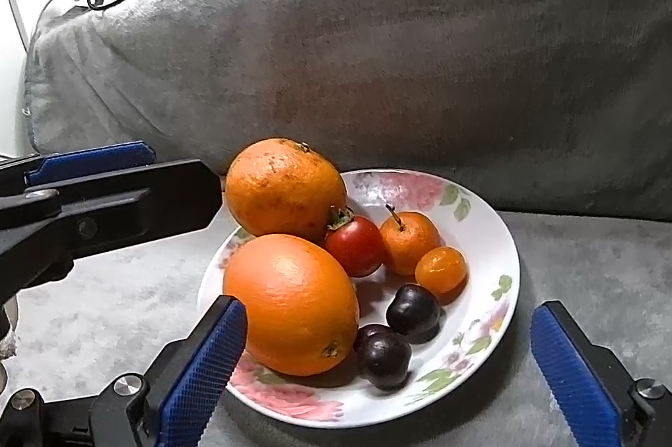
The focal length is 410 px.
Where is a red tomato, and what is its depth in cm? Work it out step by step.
Location: (355, 240)
Edges: (334, 222), (378, 266)
Span in pixels = √((378 - 334)² + (266 - 222)²) = 62 px
True span ≈ 3.4 cm
Depth = focal length × true span / span in pixels = 410 × 3.4 / 62 = 22.5 cm
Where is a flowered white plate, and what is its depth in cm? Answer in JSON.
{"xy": [333, 401], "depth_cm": 16.5}
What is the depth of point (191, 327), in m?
0.232
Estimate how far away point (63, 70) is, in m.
0.358
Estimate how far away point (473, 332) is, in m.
0.181
